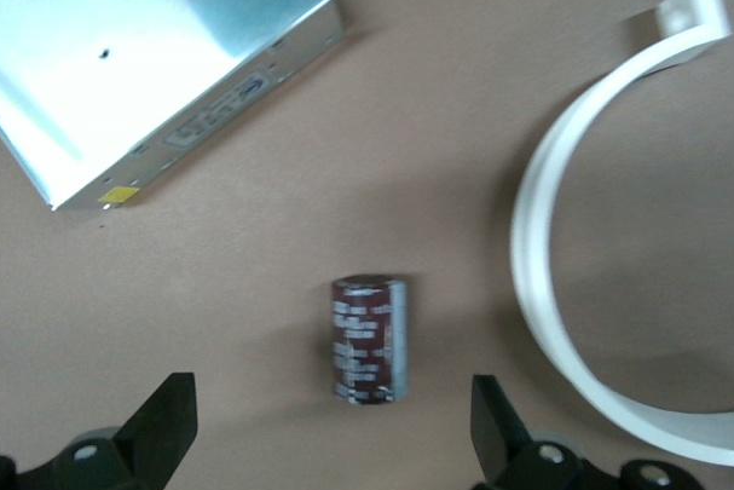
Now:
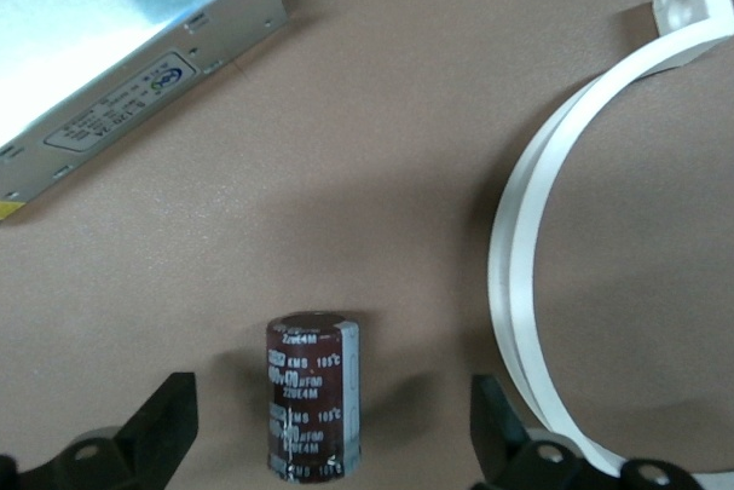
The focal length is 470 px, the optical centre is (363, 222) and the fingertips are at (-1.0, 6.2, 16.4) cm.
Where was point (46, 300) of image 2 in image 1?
[156, 265]
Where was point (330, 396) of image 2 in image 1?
[383, 337]
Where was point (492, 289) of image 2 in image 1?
[515, 257]
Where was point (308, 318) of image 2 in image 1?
[364, 278]
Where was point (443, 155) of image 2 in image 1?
[474, 145]
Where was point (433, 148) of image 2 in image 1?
[466, 139]
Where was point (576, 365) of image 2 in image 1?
[588, 320]
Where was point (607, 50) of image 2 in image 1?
[616, 51]
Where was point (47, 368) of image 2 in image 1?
[159, 318]
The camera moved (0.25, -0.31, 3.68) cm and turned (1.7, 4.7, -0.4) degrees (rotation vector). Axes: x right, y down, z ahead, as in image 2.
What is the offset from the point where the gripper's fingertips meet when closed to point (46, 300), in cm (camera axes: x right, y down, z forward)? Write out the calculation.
In image 1: (156, 265)
Lens distortion: small
With the camera's turn undone = (156, 265) rotated by (-1.7, -4.7, 0.4) degrees = (107, 280)
Parallax in x = 107 − 46 = 61 px
Pixels from centre = 107 − 363 = -256 px
Depth = (focal length × move right − pixels from centre × move ahead) ÷ parallax = (470 × 0.25 − (-256) × 3.68) ÷ 61 = (117.5 − (-942.08)) ÷ 61 = 1059.58 ÷ 61 = 17.4 cm
Right of the camera ≈ -11.9 cm
Down from the camera ≈ 2.9 cm
From the fingertips = (right, down, depth) − fingertips = (-11.9, 2.9, 17.4) − (-1.0, 6.2, 16.4) = (-10.9, -3.3, 1.0) cm
Between the fingers? no
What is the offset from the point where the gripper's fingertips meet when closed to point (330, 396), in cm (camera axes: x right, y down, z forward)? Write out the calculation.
In image 1: (383, 337)
Lens distortion: small
With the camera's turn undone = (383, 337) rotated by (-1.7, -4.7, 0.4) degrees = (344, 352)
Parallax in y = 352 − 396 = -44 px
Pixels from centre = 352 − 222 = 130 px
Depth = (focal length × move down − pixels from centre × move ahead) ÷ parallax = (470 × (-0.31) − 130 × 3.68) ÷ (-44) = (-145.7 − 478.4) ÷ (-44) = -624.1 ÷ (-44) = 14.2 cm
Right of the camera = (x − centre x) × depth ÷ focal length = (330 − 363) × 14.2 ÷ 470 = -1.0 cm
Down from the camera = (y − centre y) × depth ÷ focal length = (396 − 222) × 14.2 ÷ 470 = 5.3 cm
From the fingertips = (right, down, depth) − fingertips = (-1.0, 5.3, 14.2) − (-1.0, 6.2, 16.4) = (0.0, -0.9, -2.2) cm
Between the fingers? maybe
